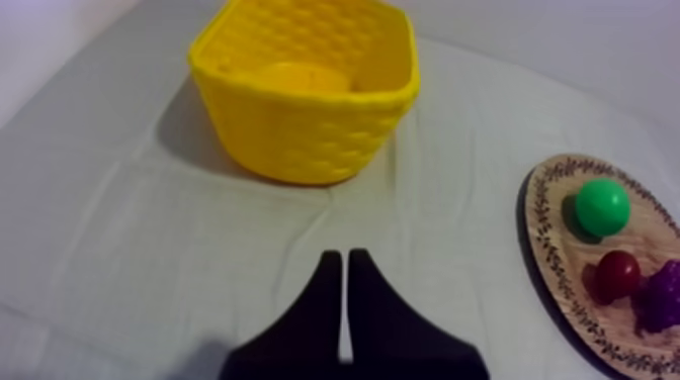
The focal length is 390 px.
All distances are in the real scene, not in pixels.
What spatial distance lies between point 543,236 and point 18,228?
50.5 centimetres

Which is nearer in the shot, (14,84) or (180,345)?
(180,345)

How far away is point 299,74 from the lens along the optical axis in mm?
459

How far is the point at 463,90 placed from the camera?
526 mm

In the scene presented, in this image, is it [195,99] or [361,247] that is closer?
[361,247]

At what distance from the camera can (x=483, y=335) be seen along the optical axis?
0.28 metres

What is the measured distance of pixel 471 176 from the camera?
0.41 meters

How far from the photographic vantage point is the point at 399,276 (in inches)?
12.12

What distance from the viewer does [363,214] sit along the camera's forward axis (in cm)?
34.8

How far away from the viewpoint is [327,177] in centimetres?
34.4

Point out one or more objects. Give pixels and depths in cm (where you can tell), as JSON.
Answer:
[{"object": "basket", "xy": [304, 132], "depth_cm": 29.0}, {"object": "banana", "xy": [301, 80]}]

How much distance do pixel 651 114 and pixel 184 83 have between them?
34.61 inches

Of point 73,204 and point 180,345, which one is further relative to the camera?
point 73,204

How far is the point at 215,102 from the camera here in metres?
0.29

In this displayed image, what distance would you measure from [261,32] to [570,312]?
17.11 inches

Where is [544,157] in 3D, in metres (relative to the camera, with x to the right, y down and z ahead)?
(0.269, -0.047, 0.461)

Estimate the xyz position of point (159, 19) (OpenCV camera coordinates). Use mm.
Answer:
(-296, -285, 548)

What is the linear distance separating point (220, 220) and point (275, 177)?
0.207 feet
